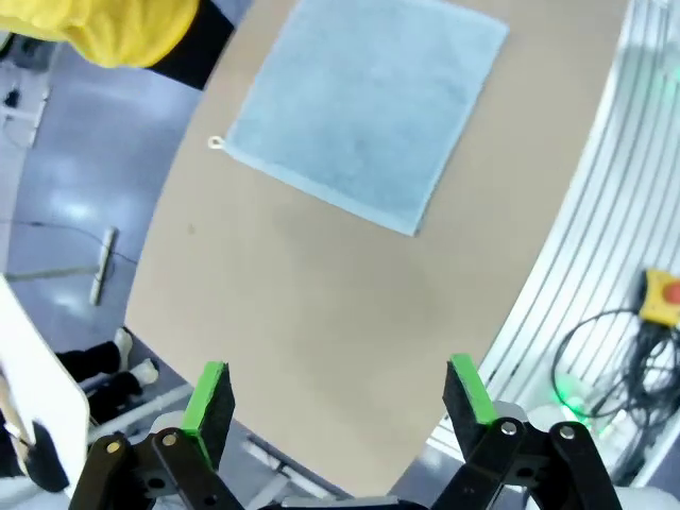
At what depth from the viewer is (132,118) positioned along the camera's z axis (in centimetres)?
185.8

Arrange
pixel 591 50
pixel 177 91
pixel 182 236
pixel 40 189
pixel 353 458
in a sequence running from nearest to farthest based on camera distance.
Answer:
pixel 591 50, pixel 353 458, pixel 182 236, pixel 177 91, pixel 40 189

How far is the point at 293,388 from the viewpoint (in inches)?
22.63

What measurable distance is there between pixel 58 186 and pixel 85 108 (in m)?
0.573

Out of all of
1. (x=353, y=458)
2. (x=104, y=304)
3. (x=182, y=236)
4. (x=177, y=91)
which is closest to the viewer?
(x=353, y=458)

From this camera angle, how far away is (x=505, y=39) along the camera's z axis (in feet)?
1.458

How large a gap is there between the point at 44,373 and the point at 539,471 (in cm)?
126.6

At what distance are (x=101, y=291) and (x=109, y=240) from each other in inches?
12.94

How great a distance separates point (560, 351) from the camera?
1.829 ft

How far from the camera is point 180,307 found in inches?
25.45

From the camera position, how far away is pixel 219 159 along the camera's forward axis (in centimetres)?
60.5

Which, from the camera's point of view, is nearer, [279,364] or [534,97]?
[534,97]

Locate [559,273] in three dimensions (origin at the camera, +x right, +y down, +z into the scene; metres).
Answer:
(0.361, 0.019, 0.561)

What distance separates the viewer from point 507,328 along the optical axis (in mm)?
595

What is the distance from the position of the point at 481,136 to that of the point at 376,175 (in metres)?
0.153

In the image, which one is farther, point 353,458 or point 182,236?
point 182,236

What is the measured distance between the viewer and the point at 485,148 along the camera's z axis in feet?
1.527

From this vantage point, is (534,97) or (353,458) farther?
(353,458)

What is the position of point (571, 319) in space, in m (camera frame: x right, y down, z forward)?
(0.385, 0.095, 0.556)

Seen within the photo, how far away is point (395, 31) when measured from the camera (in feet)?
1.630

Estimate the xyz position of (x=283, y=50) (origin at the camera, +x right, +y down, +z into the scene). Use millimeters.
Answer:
(-91, -345, 560)

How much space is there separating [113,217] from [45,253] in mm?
954

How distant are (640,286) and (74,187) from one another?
9.119ft
